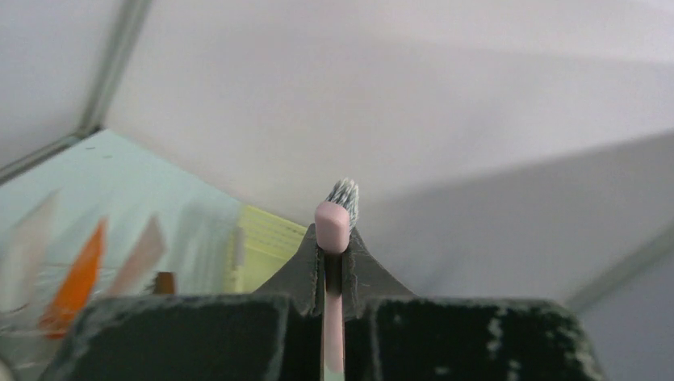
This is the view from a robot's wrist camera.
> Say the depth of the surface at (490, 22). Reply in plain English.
Roughly 24 inches.
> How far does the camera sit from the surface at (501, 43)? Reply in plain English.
Maybe 24 inches.
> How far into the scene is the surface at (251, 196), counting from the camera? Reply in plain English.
Estimated at 30 inches.
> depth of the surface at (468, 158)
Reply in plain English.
The depth is 29 inches.
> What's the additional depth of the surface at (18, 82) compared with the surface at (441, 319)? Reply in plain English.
Depth difference is 17 inches.
